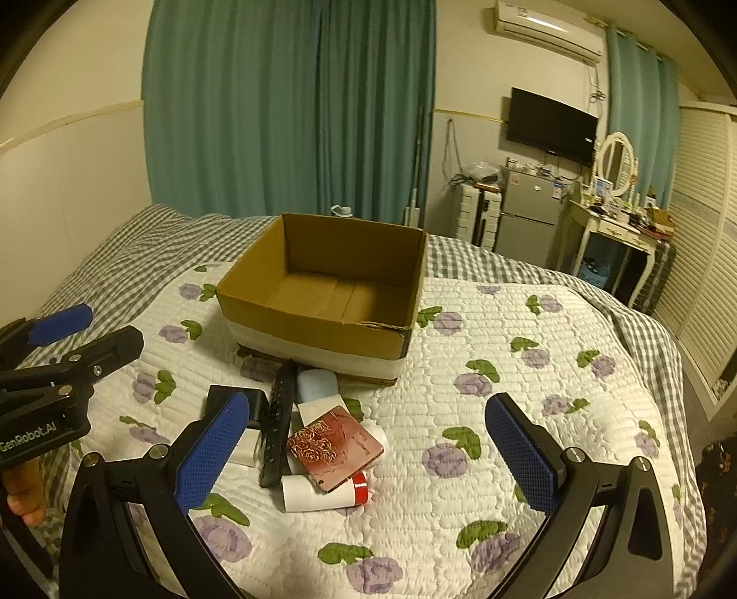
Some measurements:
**Estimate depth: the spot at column 586, row 198.**
roughly 145.0 centimetres

**How far does the red cap at column 361, row 488 lie from the point of view of this shot?**
roughly 21.5 centimetres

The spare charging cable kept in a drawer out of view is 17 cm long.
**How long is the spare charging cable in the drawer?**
17 cm

**Depth estimate for the black remote at column 277, row 428, please.**
roughly 25.2 centimetres

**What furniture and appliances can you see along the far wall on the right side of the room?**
There is a wall-mounted air conditioner, a television, a small fridge and a dressing table with an oval mirror.

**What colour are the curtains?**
The curtains are teal green.

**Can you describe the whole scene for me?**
This is a bedroom where an open cardboard box sits on a bed covered with a floral quilt, with a small pile of items in front of it. Black gripper jaws with blue pads reach in from the bottom of the view. Behind the bed are long curtains, a wall-mounted screen, a small fridge and a dressing table.

